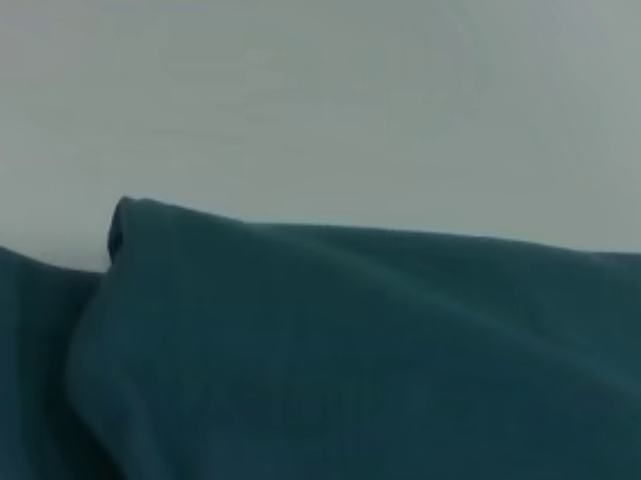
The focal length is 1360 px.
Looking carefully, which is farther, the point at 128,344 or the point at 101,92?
the point at 101,92

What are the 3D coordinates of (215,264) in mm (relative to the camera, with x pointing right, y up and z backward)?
(-28, -6, -358)

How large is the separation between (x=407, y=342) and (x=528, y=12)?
31.8 centimetres

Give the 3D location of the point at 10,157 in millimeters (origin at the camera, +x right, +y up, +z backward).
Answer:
(-84, 22, -364)

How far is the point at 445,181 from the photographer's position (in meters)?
0.462

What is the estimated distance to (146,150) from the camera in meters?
0.397

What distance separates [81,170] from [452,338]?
11.2 cm

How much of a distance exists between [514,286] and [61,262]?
0.152 m

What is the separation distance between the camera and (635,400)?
390mm

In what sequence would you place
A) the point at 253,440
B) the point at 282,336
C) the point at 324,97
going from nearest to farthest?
the point at 253,440
the point at 282,336
the point at 324,97

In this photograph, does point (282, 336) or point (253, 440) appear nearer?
point (253, 440)

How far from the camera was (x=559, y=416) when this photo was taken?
367 mm

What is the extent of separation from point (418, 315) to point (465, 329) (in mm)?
15

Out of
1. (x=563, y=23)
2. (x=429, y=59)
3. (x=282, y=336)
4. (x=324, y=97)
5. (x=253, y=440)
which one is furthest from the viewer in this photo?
(x=563, y=23)

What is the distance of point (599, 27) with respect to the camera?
0.665m

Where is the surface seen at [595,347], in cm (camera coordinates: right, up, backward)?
(8.1, -3.2, -41.2)

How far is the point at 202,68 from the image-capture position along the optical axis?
45.5 centimetres

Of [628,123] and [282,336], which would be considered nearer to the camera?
[282,336]

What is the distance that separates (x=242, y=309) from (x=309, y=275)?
1.34 inches

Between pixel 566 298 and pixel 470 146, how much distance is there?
0.085 metres

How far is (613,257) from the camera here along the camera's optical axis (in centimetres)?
46.6

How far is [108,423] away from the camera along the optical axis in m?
0.289

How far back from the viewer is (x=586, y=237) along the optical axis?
471 millimetres
